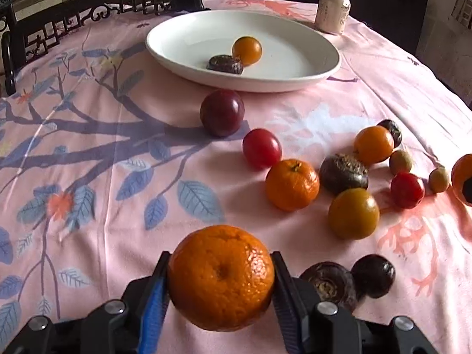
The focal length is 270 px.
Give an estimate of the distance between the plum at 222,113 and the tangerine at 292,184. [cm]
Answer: 8.6 cm or so.
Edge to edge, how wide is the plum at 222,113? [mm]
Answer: Around 38 mm, I'd say.
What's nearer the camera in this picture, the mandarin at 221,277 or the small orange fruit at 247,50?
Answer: That would be the mandarin.
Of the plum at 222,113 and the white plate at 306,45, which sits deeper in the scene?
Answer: The white plate lies farther out.
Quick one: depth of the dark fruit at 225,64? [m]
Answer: 0.261 m, roughly.
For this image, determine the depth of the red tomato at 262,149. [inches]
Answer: The depth is 7.8 in.
